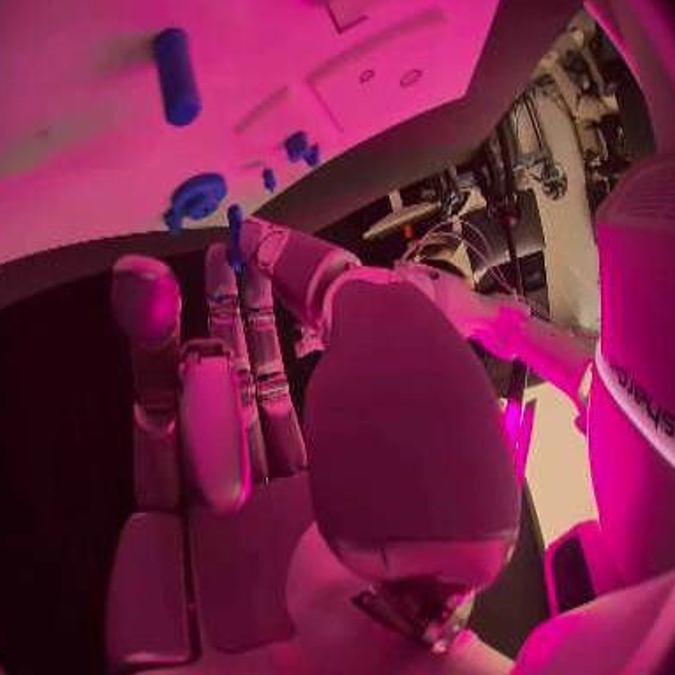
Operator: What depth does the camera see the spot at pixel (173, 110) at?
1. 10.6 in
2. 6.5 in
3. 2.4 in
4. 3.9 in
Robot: 3
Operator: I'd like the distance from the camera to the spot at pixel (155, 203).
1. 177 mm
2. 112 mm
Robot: 1
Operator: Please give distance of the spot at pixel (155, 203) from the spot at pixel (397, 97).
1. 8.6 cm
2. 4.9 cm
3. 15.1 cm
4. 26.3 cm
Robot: 4
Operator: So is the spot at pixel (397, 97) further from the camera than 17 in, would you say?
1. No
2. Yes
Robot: 1
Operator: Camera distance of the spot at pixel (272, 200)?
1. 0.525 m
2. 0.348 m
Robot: 2
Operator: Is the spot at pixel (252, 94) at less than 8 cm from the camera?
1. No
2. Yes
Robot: 1
